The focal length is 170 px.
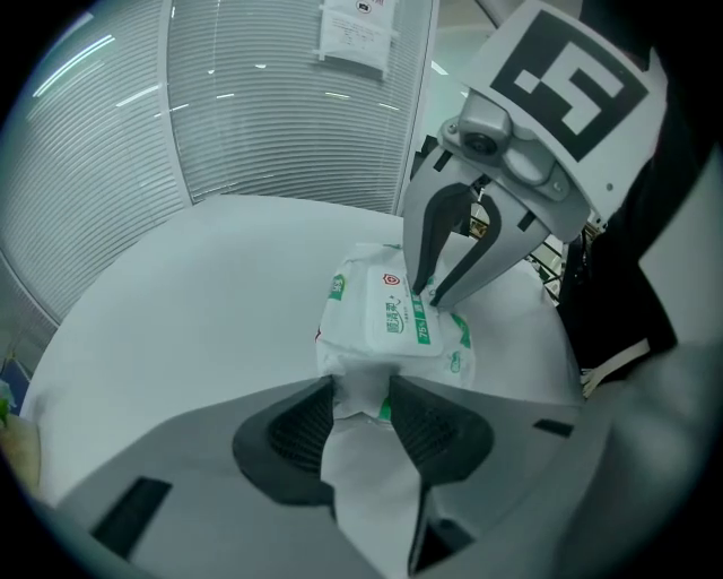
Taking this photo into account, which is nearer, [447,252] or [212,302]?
[212,302]

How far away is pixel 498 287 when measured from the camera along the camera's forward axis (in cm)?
23.0

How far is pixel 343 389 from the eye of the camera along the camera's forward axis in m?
0.10

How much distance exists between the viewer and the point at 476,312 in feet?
0.64

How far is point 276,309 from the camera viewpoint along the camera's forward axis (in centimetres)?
16.2

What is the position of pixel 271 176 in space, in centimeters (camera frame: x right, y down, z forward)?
(-38.1, -48.7, 60.2)

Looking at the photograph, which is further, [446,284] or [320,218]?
[320,218]

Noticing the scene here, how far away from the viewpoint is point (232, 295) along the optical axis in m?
0.17

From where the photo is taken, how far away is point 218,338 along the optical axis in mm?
132

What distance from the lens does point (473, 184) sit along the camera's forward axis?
8.7cm

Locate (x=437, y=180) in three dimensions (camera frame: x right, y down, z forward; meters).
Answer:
(0.051, -0.074, 0.097)

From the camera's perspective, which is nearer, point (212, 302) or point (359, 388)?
point (359, 388)

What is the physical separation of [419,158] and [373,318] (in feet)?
4.03

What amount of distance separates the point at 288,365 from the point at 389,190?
1165 mm

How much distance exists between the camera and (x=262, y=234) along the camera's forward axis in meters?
0.24

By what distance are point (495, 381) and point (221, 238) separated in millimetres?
429

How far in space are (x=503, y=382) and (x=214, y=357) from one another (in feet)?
0.94

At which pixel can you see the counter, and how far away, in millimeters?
(203,294), 162 millimeters
